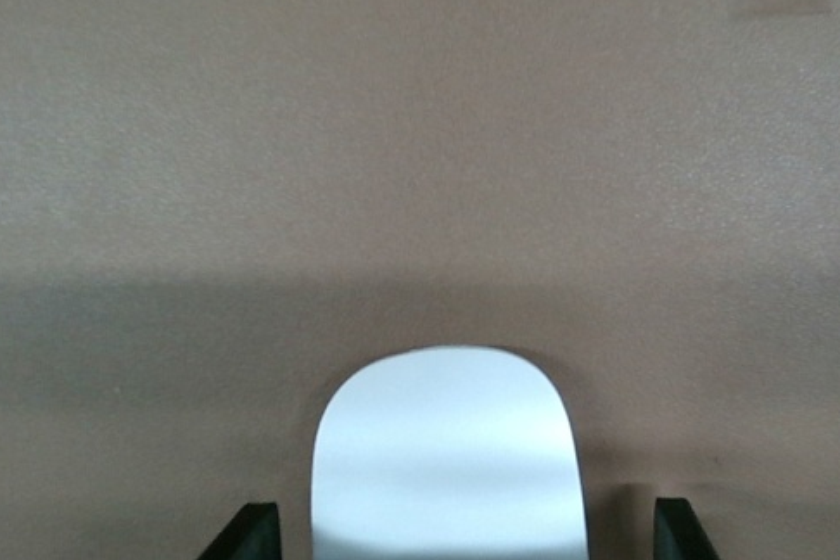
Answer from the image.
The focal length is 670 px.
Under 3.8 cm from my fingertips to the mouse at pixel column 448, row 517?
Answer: yes
